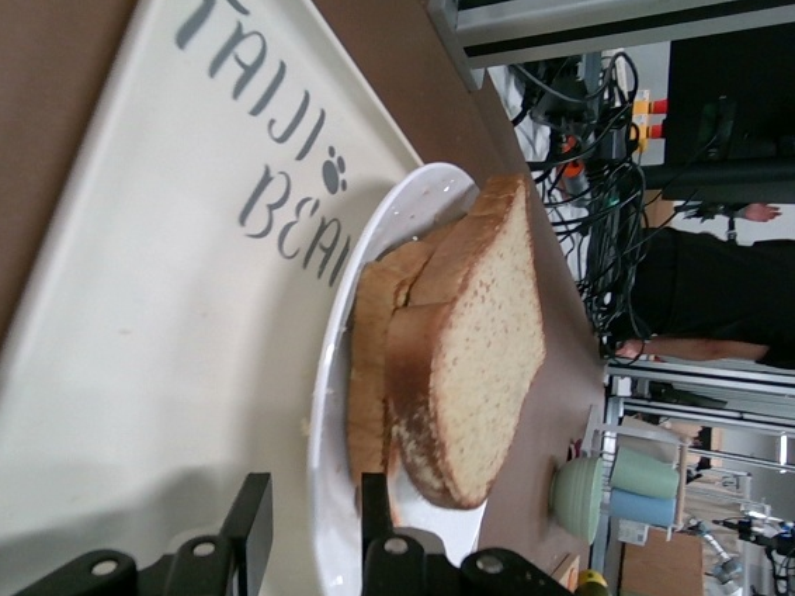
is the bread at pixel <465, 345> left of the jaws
No
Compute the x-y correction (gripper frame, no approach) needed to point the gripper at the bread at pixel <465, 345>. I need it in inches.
In the end effector's frame, pointing the fingers straight at the bread at pixel <465, 345> calls for a shift of 2.2 inches right and 1.6 inches up.
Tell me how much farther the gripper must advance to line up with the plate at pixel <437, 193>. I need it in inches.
Looks like 3.8 inches.
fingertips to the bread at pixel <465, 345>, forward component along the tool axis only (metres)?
Still 0.053 metres.
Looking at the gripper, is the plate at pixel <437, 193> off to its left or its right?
I'm going with right.
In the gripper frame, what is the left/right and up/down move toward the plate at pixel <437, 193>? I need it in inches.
It's 2.0 inches right and 4.0 inches up in the gripper's frame.
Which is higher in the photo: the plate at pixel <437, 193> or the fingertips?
In the photo, the plate at pixel <437, 193> appears higher than the fingertips.
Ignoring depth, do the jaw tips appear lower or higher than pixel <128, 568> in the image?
In the image, the jaw tips appear higher than pixel <128, 568>.
